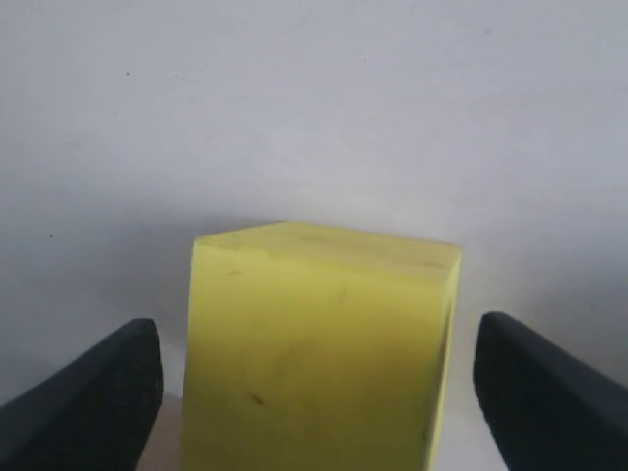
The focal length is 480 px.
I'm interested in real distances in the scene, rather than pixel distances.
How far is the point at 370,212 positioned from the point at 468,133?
39 millimetres

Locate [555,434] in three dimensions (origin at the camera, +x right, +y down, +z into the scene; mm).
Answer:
(43, 38, 86)

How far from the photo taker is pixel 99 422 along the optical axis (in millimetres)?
89

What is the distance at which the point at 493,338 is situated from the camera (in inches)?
4.28

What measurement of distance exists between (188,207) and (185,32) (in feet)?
0.214

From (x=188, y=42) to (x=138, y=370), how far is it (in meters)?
0.124

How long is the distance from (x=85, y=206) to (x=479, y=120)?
0.159m

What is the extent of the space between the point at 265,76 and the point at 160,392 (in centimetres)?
10.8

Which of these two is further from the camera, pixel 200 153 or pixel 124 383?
pixel 200 153

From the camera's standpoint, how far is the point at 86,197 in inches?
8.07

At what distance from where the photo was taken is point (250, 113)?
0.175m

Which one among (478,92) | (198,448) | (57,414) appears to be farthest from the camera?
(478,92)

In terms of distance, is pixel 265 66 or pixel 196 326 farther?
pixel 265 66

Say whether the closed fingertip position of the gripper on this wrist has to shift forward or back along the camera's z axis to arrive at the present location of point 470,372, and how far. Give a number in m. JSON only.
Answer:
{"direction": "forward", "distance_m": 0.034}

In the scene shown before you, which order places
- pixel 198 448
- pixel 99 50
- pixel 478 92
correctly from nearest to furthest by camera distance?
pixel 198 448 < pixel 478 92 < pixel 99 50

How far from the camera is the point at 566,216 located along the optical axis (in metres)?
0.141

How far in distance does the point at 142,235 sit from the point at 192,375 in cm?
9.1

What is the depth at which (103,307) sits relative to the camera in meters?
0.207

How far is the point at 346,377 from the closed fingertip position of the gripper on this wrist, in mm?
16

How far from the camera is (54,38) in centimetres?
20.4

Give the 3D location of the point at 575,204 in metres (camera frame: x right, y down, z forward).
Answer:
(0.076, -0.003, 0.140)

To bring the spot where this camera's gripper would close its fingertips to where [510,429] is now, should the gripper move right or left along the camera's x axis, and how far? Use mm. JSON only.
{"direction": "right", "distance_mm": 40}

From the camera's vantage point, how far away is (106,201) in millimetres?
201

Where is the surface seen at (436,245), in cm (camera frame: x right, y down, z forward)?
(3.8, 0.9, 14.8)

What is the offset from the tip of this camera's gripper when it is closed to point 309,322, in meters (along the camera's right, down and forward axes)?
(-0.002, -0.010, -0.013)

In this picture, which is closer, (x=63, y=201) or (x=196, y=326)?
(x=196, y=326)

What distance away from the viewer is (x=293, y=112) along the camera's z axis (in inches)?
6.64
